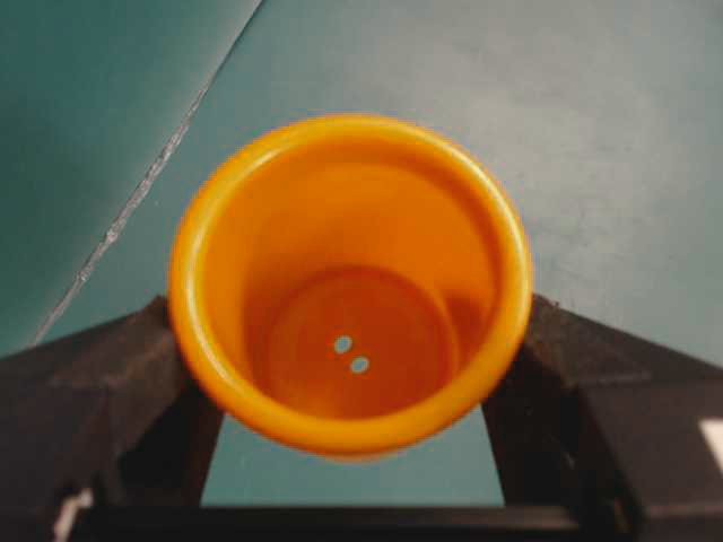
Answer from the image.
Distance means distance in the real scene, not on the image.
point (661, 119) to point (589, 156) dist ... 54mm.
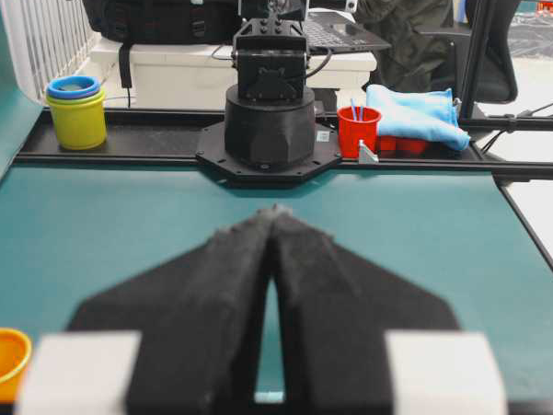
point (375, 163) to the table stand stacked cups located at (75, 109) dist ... 380mm.
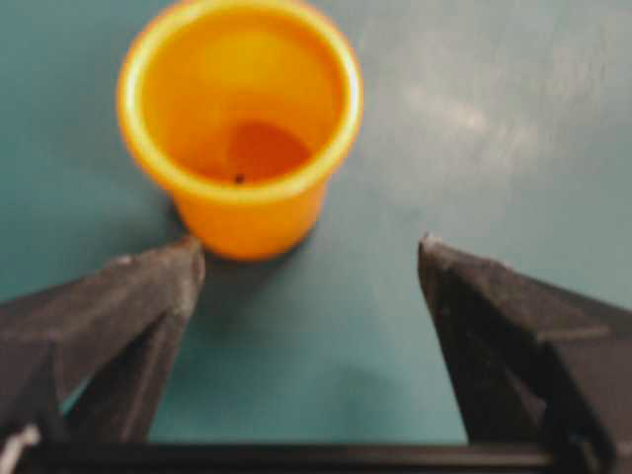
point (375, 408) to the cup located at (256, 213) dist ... 78mm.
